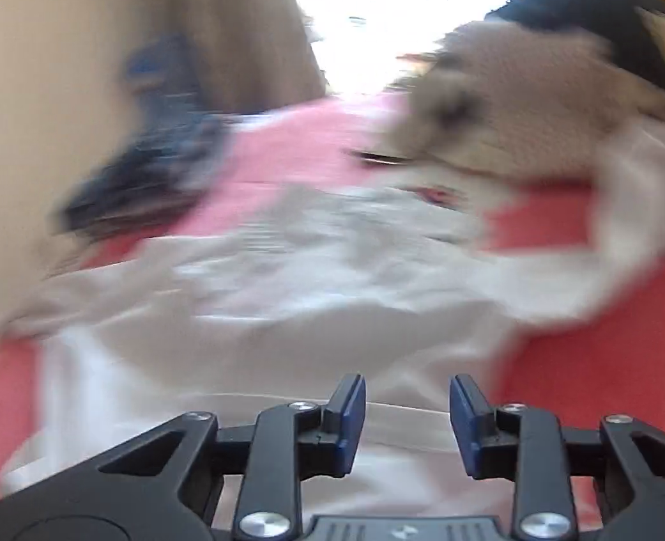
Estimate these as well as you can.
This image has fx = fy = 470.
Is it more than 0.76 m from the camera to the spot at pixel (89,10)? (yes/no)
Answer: yes
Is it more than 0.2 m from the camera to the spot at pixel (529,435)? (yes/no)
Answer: no
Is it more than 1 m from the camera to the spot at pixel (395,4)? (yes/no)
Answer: yes
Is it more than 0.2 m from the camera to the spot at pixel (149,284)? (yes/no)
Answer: yes
